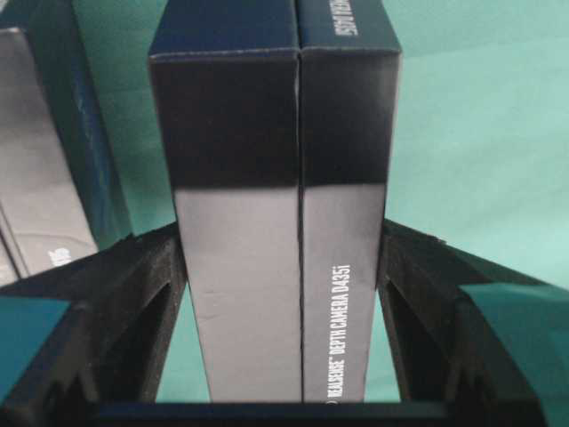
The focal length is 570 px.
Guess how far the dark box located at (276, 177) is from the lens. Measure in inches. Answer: 5.2 in
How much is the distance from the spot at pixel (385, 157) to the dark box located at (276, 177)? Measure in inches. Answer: 1.0 in
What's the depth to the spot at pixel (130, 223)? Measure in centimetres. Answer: 25.8 cm
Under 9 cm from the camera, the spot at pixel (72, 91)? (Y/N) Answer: N
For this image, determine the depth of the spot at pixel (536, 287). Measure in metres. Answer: 0.103 m
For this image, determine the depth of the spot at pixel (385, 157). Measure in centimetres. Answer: 13.1 cm
